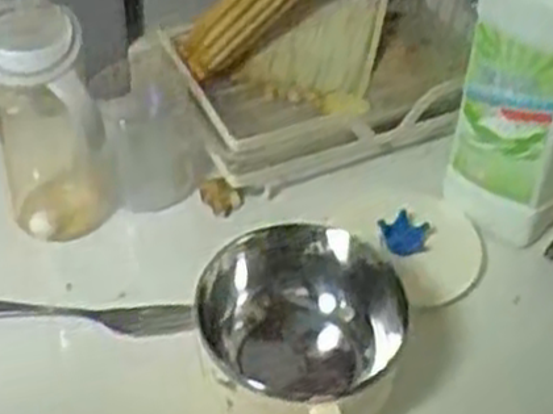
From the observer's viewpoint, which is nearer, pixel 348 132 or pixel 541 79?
pixel 541 79

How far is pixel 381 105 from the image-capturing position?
0.758 metres

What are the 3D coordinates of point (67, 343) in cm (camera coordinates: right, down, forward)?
(-14.1, 9.3, 66.6)

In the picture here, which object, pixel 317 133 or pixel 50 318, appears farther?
pixel 317 133

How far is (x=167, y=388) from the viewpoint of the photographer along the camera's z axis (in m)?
0.695

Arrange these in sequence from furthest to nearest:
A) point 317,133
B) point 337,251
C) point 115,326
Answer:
point 317,133 → point 115,326 → point 337,251

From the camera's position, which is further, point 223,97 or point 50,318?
point 223,97

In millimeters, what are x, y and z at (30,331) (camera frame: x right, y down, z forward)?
(-164, 83, 656)

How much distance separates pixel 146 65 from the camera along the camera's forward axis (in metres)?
0.782

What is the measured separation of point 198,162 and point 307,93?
4.15 inches

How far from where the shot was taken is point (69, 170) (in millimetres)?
755

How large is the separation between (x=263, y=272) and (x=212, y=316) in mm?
42

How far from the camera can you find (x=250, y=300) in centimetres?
60.1

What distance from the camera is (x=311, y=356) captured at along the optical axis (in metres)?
0.642

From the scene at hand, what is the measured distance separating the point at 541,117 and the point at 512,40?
2.31 inches

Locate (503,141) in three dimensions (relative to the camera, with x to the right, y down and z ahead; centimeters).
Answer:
(15.1, -4.4, 66.1)

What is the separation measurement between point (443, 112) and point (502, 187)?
113mm

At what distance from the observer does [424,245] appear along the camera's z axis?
696 millimetres

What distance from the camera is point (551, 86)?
611mm

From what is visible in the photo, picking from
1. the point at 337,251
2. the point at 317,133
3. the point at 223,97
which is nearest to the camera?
the point at 337,251

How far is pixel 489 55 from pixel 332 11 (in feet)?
0.668

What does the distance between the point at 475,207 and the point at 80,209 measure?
0.281m

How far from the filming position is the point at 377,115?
0.755 metres
